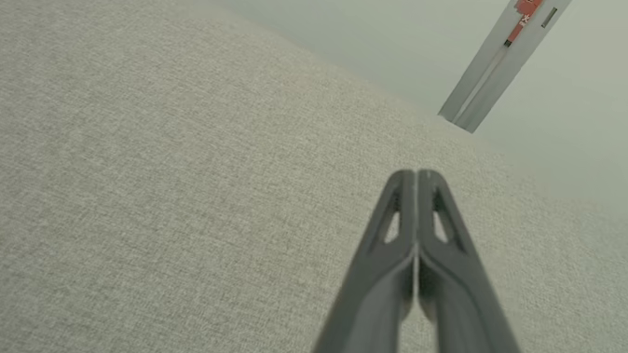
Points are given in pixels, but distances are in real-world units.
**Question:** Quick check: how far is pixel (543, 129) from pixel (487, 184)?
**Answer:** It's about 46.9 centimetres.

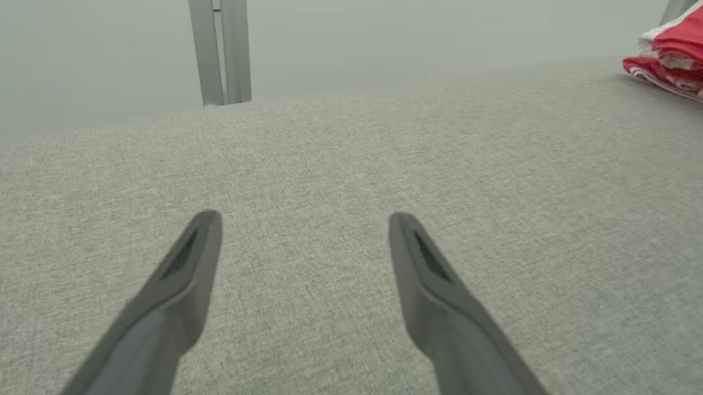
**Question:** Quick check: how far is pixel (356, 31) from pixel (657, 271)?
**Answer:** It's about 57.5 centimetres.

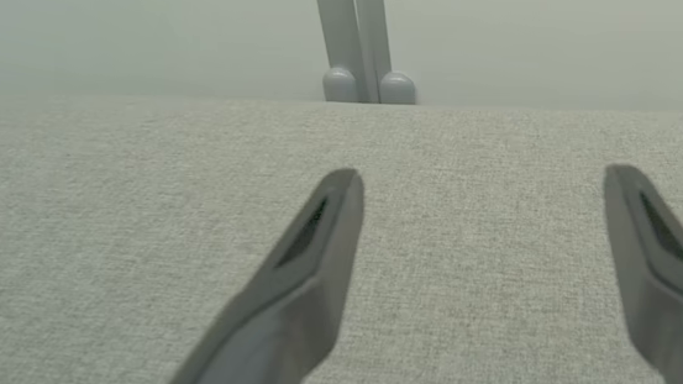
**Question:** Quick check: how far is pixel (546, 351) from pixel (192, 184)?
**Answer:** It's about 19.5 centimetres.

